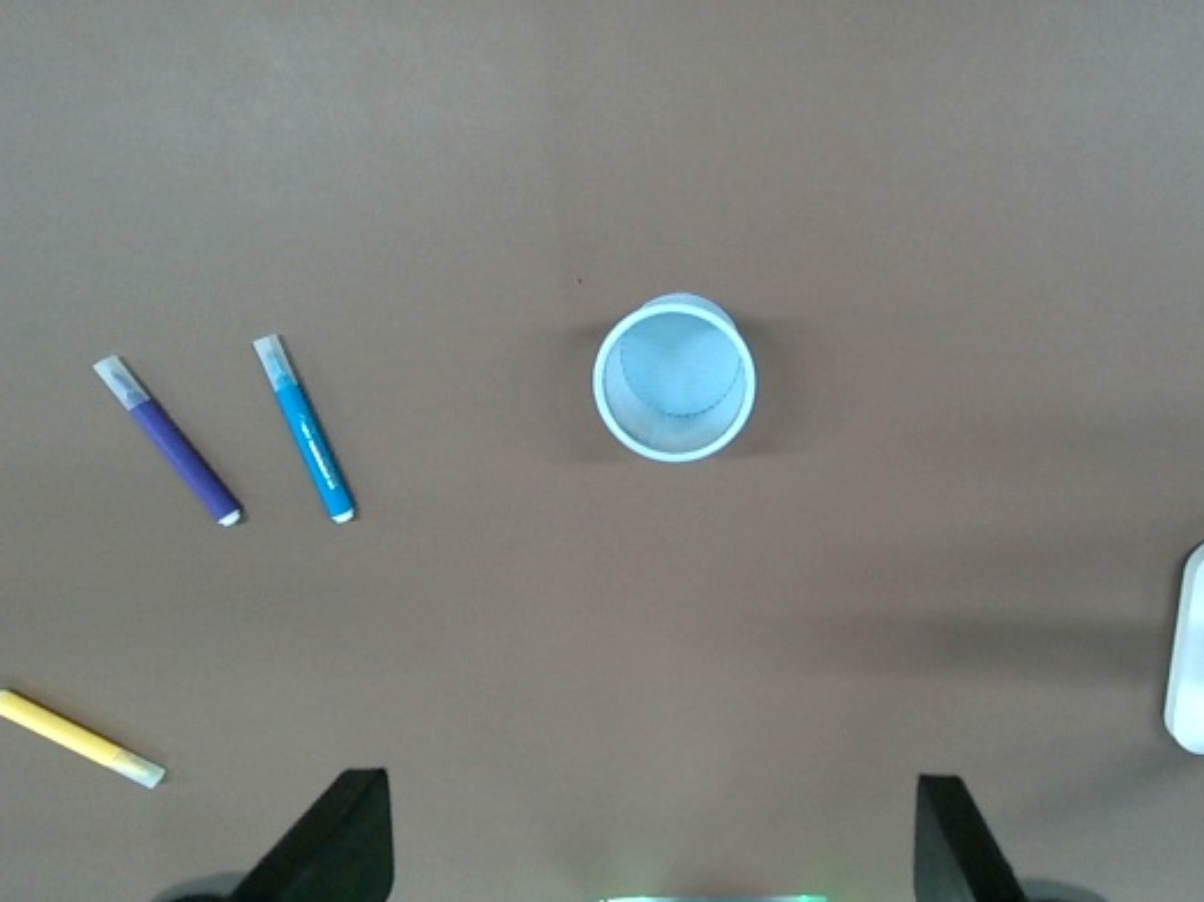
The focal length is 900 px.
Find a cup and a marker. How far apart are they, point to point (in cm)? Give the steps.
Cup: at (674, 365), depth ≈ 58.2 cm
Marker: at (155, 423), depth ≈ 59.4 cm
Gap across the image ≈ 35.1 cm
Depth gap = 59.4 - 58.2 = 1.2 cm
Straight-line distance = √(gap across the image² + depth gap²) = √(35.1² + 1.2²) = 35.1 cm
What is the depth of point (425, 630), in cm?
64.8
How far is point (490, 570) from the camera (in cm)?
63.4
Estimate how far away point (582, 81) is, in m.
0.542
